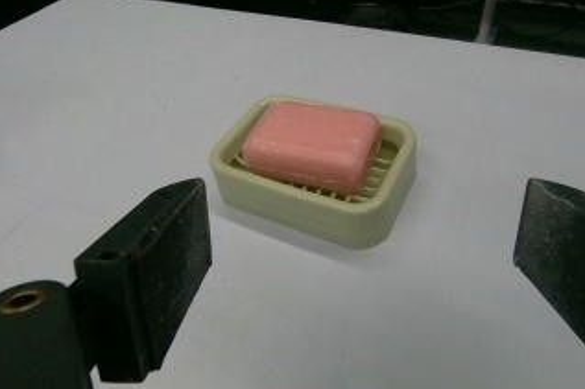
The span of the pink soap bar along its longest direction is 7.5 cm.
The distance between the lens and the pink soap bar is 23.8 cm.
